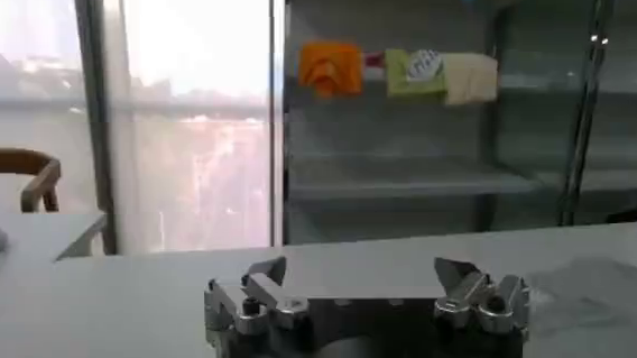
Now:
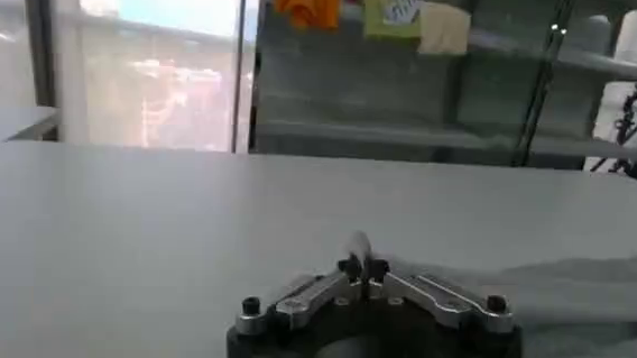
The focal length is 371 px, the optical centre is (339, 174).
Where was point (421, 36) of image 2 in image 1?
[446, 88]
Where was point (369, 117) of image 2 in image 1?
[404, 169]
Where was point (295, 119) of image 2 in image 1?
[329, 182]
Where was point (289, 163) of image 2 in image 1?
[316, 254]
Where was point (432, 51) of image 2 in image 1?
[459, 100]
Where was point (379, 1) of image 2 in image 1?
[401, 60]
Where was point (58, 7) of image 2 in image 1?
[112, 96]
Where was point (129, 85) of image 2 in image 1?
[175, 159]
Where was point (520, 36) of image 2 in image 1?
[554, 72]
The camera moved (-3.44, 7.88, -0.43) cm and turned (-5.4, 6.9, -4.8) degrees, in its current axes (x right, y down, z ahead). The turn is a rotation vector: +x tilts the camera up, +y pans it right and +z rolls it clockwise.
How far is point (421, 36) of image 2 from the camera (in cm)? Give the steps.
Match in image 1: (446, 88)
Lens distortion: small
With the camera's turn undone = (446, 88) rotated by (5.4, -6.9, 4.8) degrees = (409, 61)
Shift in y = 61 - 36 = 25 px
Pixels from centre = 61 - 174 = -113 px
Depth = (focal length * move down - pixels from centre * move ahead) / shift = (371 * 7.88 - (-113) * (-0.43)) / 25 = (2923.48 - 48.59) / 25 = 2874.89 / 25 = 115.0 cm
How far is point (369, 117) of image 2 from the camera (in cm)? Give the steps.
Match in image 1: (404, 169)
Lens distortion: small
With the camera's turn undone = (404, 169) rotated by (5.4, -6.9, 4.8) degrees = (361, 138)
Shift in y = 138 - 117 = 21 px
Pixels from centre = 138 - 174 = -36 px
Depth = (focal length * move down - pixels from centre * move ahead) / shift = (371 * 7.88 - (-36) * (-0.43)) / 21 = (2923.48 - 15.48) / 21 = 2908 / 21 = 138.5 cm
